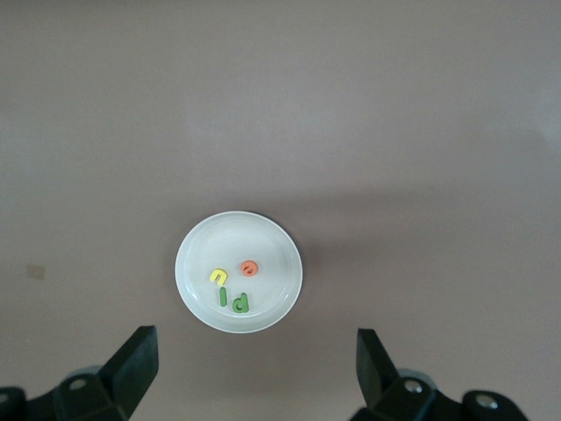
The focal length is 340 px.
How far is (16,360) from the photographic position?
584 millimetres

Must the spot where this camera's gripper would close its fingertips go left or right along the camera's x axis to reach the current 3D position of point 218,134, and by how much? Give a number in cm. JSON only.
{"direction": "left", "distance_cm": 8.7}

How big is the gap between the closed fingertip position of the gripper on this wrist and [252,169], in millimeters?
386

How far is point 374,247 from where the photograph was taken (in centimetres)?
54.3

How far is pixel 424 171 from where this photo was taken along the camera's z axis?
523 mm

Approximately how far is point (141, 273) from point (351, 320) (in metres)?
0.356

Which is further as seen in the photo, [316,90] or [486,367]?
[486,367]

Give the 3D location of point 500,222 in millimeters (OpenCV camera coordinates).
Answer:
(346, 17, 534)

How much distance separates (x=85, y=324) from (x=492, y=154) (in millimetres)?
716

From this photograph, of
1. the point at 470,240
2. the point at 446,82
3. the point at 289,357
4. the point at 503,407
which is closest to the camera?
the point at 503,407

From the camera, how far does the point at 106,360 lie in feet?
1.908

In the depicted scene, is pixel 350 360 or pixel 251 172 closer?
pixel 251 172

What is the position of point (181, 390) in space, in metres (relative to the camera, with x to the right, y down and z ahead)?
(-0.178, 0.312, 0.588)

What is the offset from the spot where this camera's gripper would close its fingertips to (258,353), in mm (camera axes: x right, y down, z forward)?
(-31, 181, 410)

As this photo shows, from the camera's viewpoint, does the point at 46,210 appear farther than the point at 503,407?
Yes

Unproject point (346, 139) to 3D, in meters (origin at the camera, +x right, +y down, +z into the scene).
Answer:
(0.098, -0.111, 0.518)

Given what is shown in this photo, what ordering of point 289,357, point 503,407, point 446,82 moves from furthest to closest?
point 289,357, point 446,82, point 503,407

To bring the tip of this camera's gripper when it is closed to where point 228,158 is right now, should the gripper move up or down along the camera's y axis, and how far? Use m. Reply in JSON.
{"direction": "up", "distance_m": 0.142}

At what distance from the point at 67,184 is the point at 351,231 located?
1.496 feet

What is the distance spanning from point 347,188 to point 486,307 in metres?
0.307

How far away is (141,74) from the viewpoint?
1.664 feet

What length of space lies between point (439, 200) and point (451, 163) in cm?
5.9

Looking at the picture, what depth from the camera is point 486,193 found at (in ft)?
1.728

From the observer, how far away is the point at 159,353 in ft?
1.895

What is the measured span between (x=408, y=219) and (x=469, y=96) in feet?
0.673

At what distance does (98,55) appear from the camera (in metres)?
0.504

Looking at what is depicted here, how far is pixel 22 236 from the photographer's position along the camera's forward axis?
54.9cm
